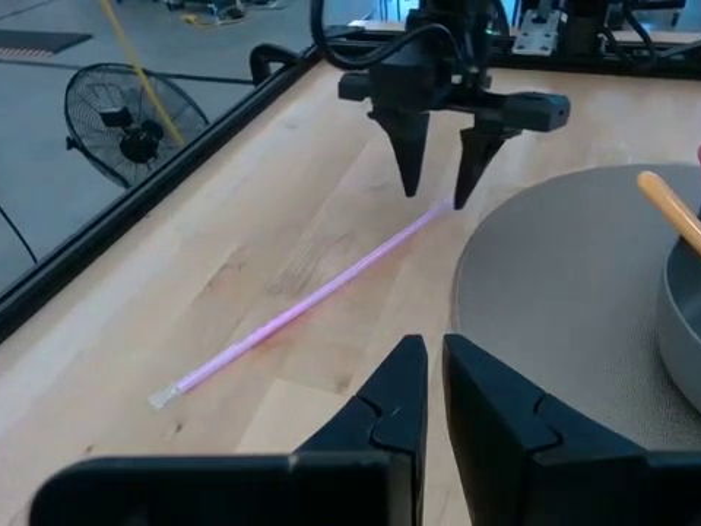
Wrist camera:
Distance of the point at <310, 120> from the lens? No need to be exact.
579 mm
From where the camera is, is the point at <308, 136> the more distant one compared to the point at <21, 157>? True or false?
false
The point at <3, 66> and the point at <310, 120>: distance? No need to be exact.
4362 mm
